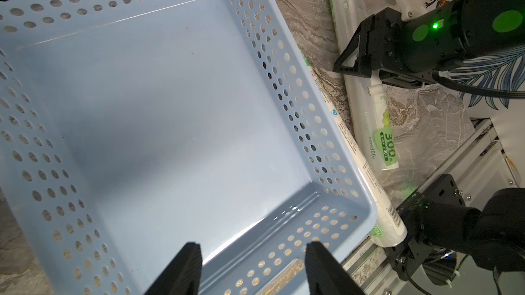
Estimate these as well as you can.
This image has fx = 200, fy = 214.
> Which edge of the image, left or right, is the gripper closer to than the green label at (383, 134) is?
left
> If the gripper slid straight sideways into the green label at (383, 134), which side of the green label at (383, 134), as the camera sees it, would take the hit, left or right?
left
